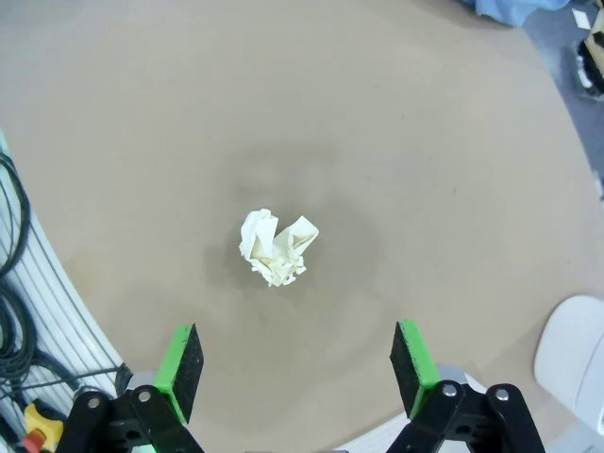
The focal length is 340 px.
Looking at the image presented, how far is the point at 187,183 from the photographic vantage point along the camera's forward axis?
30.3cm

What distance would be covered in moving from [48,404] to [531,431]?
2.422 ft

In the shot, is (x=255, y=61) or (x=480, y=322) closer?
(x=255, y=61)

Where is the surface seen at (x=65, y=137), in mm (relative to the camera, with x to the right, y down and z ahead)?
(-249, -104, 290)

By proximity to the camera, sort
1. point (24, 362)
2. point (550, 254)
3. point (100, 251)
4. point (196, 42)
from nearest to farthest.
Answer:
point (196, 42) → point (100, 251) → point (550, 254) → point (24, 362)

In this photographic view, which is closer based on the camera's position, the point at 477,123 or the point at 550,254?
the point at 477,123

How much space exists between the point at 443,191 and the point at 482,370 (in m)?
0.218

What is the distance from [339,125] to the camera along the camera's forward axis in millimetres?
303

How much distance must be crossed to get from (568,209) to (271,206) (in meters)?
0.350

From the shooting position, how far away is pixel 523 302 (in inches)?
13.21

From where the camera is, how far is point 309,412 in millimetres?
339

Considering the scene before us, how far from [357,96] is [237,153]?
0.123 meters

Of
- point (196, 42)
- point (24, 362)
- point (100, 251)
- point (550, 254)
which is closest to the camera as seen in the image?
point (196, 42)

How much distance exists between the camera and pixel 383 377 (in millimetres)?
338

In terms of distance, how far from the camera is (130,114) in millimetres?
292

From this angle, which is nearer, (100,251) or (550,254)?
(100,251)

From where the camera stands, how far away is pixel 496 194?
0.318m

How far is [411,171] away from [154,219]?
9.81 inches

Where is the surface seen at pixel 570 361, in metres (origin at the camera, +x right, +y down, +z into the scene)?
(0.296, 0.139, 0.277)

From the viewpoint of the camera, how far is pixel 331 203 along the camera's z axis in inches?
12.28

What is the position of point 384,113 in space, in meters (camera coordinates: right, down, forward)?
(0.078, -0.115, 0.303)

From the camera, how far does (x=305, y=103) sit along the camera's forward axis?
0.299m

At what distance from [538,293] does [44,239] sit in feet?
2.315
